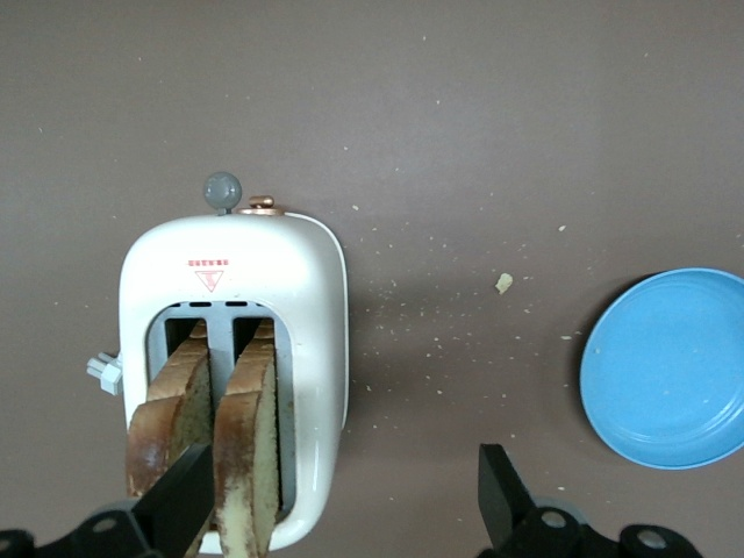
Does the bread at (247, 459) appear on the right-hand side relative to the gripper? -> No.
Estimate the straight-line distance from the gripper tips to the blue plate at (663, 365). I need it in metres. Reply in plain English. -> The blue plate at (663, 365) sits 0.403 m from the gripper's fingertips.
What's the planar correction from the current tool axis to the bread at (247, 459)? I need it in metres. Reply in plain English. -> Aligning the claw with the bread at (247, 459) in the gripper's frame takes 0.051 m to the left and 0.025 m down.
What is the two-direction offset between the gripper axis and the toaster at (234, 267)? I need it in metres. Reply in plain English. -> Aligning the claw with the toaster at (234, 267) in the tool frame takes 0.073 m to the left and 0.063 m up.
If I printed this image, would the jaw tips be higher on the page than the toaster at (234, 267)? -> No.
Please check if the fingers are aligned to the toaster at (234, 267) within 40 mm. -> No.
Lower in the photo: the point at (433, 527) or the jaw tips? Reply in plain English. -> In the photo, the point at (433, 527) appears lower than the jaw tips.
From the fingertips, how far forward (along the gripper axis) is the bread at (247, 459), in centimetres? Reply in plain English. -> The along-axis distance from the fingertips to the bread at (247, 459) works out to 4.6 cm.
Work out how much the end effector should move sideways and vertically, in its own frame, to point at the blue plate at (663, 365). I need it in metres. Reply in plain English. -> Aligning the claw with the blue plate at (663, 365) in the tool frame takes 0.293 m to the right and 0.042 m down.
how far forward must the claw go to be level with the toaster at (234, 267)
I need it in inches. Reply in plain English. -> Along where the gripper points, the separation between its tips and the toaster at (234, 267) is 4.1 in.
